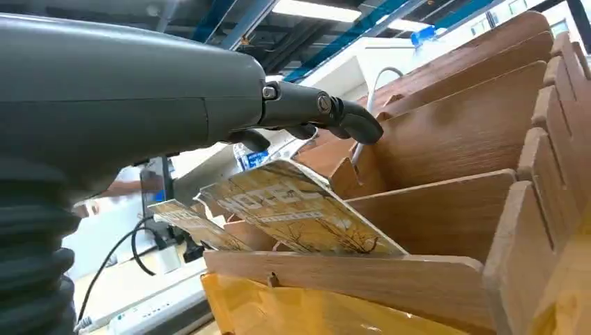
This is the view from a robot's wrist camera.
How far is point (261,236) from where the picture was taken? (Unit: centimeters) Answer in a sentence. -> From the lens, point (261,236) is about 19.6 cm away.
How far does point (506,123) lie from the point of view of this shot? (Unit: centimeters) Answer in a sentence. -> Point (506,123) sits 13.7 cm from the camera.
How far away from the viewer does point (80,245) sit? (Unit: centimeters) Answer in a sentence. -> Along the camera's viewing axis, point (80,245) is 124.2 cm out.
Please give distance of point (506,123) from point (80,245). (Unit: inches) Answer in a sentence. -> Going straight from point (506,123) to point (80,245) covers 60.7 in.
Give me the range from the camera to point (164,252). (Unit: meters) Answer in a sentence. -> Point (164,252) appears at a camera distance of 0.460 m.
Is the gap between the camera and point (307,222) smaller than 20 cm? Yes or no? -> yes
